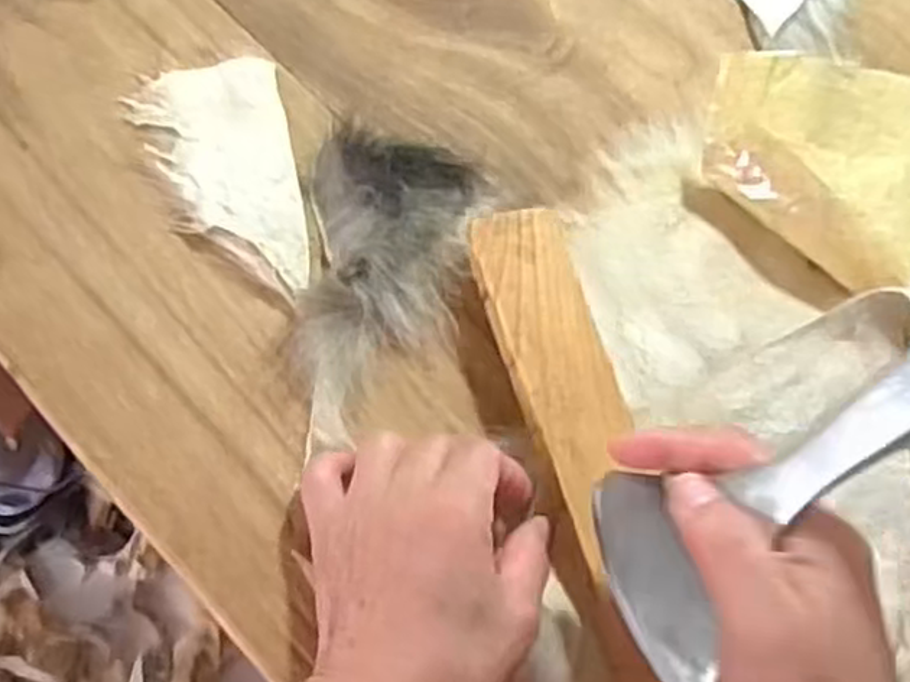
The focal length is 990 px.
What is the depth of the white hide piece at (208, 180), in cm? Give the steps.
Edge pixels: (241, 57), (291, 307)
True size: about 12.4 cm
Apparent size = sqrt((291 - 241)^2 + (307 - 57)^2) = 255 px
Depth = focal length * true size / apparent size = 990 * 12.4 / 255 = 48.1 cm
